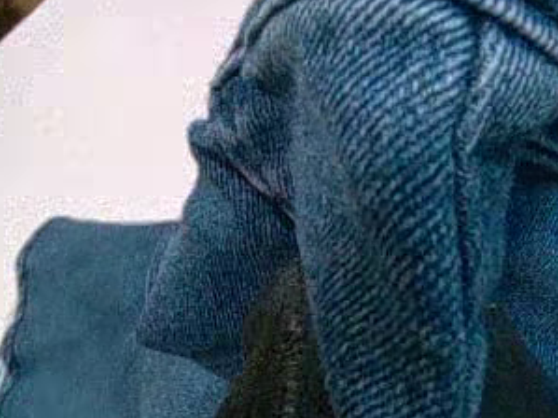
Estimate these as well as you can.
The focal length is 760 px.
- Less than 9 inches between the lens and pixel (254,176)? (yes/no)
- yes
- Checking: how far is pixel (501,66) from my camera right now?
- around 2.5 inches
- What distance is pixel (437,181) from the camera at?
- around 2.3 inches
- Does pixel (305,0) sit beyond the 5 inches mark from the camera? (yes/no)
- no
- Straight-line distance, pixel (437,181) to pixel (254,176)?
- around 1.6 inches
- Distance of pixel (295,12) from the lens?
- around 2.8 inches
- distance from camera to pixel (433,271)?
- around 2.3 inches
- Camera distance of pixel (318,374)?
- around 2.5 inches
